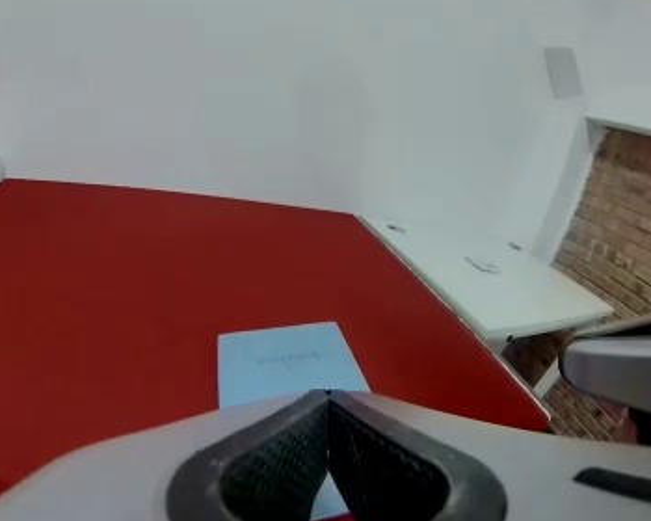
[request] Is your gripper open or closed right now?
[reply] It looks closed.
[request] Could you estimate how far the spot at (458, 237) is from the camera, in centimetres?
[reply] 104.1
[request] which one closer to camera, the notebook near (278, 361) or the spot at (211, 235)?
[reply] notebook near (278, 361)
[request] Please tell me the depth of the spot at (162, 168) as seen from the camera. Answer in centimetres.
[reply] 75.2
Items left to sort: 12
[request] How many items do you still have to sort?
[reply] 12 items
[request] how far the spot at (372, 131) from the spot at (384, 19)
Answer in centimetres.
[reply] 35.8
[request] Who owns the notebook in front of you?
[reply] I can't tell from the photo who owns it.
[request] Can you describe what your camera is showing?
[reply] My gripper is over a red surface with a pale blue notebook on it, with a white table, a white wall and a brown, brick- or wood-patterned floor beyond.
